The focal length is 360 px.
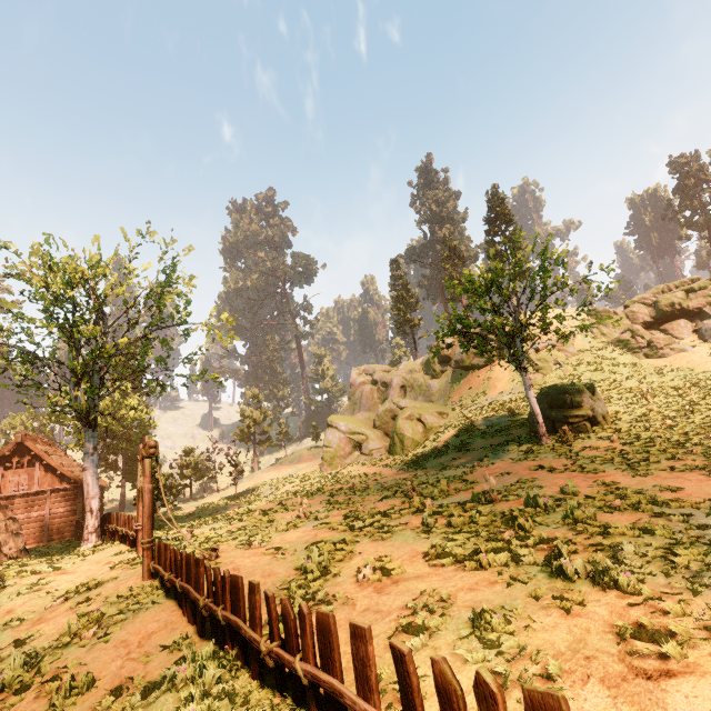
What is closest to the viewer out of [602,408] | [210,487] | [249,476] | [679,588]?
[679,588]

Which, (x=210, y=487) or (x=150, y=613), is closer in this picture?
(x=150, y=613)

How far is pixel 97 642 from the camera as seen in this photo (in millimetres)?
7180

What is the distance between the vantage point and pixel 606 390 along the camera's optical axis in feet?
80.3

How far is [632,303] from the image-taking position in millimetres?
30719

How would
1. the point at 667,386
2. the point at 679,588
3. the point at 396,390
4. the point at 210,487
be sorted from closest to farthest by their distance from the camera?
the point at 679,588 < the point at 667,386 < the point at 396,390 < the point at 210,487

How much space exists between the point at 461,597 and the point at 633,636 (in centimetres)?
241

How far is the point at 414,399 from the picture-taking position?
40.9m

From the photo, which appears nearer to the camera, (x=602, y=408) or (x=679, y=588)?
(x=679, y=588)

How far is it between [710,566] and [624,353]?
90.5 ft

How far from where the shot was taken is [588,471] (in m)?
12.5

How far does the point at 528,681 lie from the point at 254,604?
363 cm

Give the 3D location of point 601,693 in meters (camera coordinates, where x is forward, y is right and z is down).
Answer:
(3.63, 2.52, 3.46)

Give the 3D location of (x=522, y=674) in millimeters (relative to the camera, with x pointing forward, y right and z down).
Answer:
(3977, 1870, 3573)

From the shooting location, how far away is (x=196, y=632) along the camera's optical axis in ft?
22.9

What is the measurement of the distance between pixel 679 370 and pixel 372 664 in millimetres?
29096

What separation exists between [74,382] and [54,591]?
426 inches

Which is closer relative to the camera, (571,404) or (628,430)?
(628,430)

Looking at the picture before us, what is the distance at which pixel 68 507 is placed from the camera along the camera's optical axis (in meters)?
26.8

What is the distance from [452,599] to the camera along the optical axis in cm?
597

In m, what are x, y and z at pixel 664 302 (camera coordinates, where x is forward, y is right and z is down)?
(28.52, 24.82, -4.23)

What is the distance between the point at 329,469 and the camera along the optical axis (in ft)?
108

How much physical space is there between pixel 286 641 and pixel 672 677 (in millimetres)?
4240
